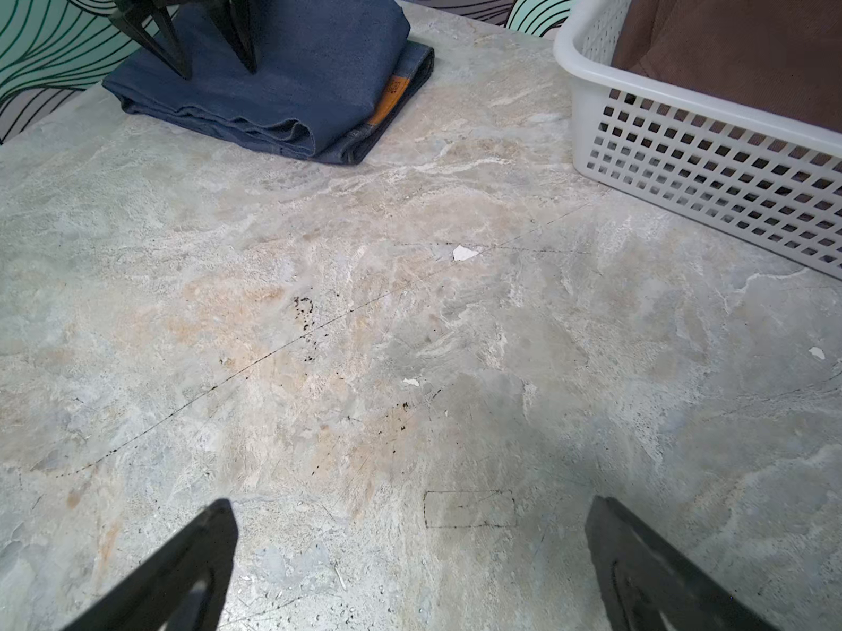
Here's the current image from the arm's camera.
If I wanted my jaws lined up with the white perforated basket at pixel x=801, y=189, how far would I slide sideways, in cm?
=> right 24.0 centimeters
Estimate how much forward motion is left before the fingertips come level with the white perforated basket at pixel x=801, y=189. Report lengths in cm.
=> 16.5 centimeters
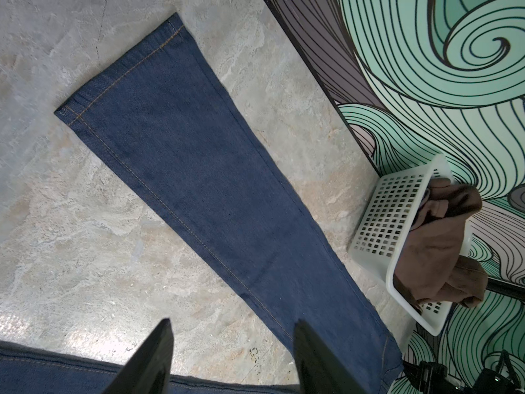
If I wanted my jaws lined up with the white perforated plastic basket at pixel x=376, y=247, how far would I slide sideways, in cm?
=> right 26.0 centimeters
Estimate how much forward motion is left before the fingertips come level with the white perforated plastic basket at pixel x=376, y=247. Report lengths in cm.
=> 26.0 centimeters
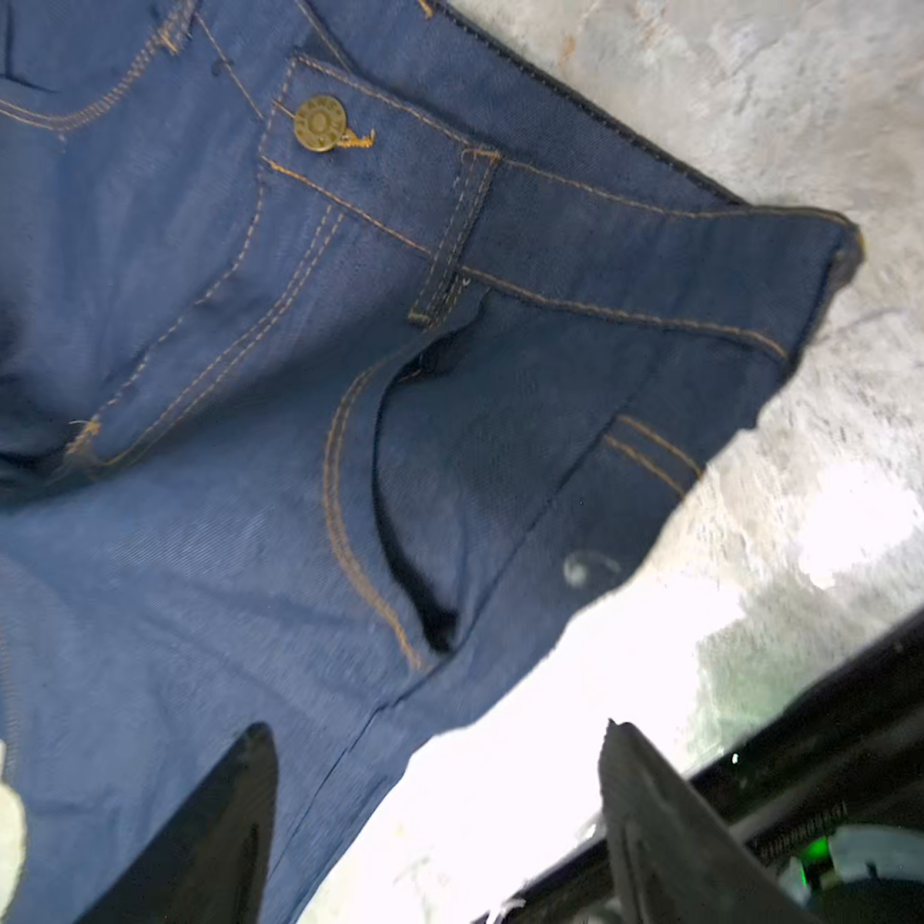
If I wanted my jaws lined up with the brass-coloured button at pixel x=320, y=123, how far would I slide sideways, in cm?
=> left 4.3 centimeters
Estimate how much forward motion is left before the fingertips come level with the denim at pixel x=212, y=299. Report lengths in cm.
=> 17.9 centimeters
